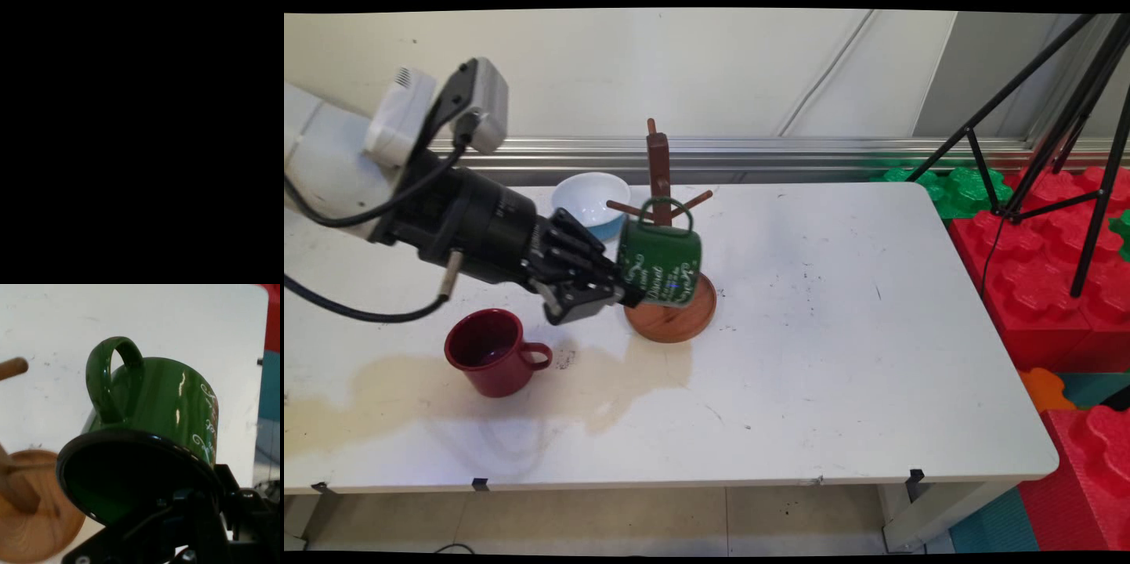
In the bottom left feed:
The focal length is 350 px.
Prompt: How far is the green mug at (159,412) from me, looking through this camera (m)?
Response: 0.156 m

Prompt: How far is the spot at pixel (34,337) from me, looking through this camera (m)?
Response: 0.606 m

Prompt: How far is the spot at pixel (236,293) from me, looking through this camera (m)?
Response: 0.663 m

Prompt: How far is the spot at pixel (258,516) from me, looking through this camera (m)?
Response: 0.116 m

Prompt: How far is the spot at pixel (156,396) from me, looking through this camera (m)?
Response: 0.166 m

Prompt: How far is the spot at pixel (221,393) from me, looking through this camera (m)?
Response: 0.550 m

